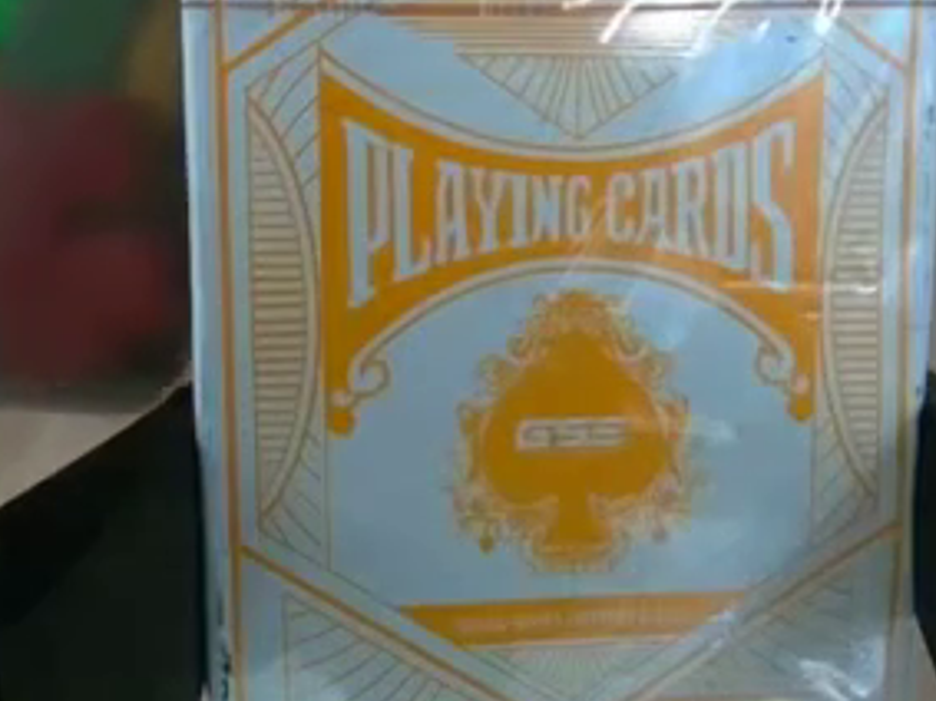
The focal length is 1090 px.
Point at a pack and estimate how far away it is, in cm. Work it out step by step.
Position in the image: (563, 662)
Edges: (200, 281), (927, 281)
Apparent size = 927 - 200 = 727 px
Actual size: about 6.3 cm
Distance from the camera = focal length * actual size / apparent size = 1090 * 6.3 / 727 = 9.4 cm
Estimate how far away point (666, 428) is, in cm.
9.4
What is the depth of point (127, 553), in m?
0.078
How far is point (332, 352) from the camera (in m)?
0.090
